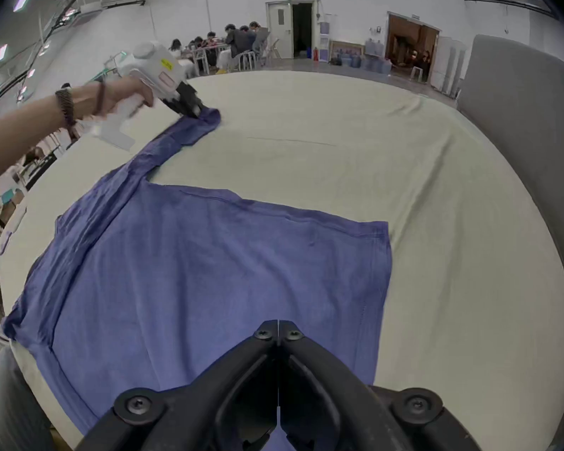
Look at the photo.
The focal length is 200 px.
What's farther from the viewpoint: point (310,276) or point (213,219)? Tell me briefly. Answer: It's point (213,219).
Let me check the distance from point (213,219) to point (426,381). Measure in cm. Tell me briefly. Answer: Close to 28.6 centimeters.
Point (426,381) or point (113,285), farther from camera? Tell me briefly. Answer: Farther: point (113,285)
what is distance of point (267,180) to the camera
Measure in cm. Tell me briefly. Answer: It's roughly 28.3 centimeters from the lens.
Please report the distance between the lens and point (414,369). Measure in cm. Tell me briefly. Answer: Around 12.4 centimeters.
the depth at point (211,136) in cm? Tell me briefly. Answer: The depth is 38.9 centimeters.
